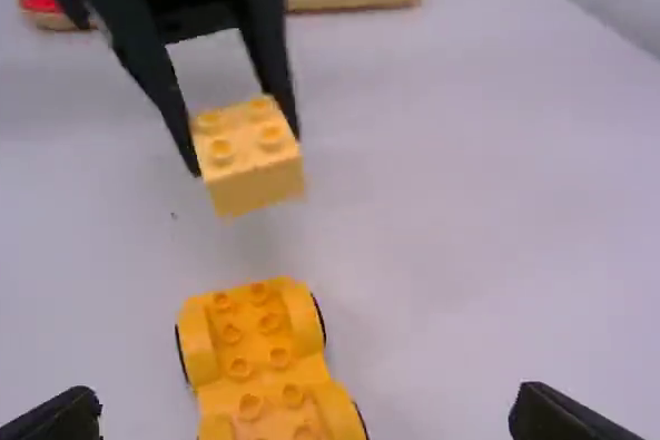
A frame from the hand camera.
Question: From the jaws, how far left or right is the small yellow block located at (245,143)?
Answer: 2.0 cm left

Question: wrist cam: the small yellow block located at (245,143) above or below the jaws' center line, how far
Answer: 4.2 cm up

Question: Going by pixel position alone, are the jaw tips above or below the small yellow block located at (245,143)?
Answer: below

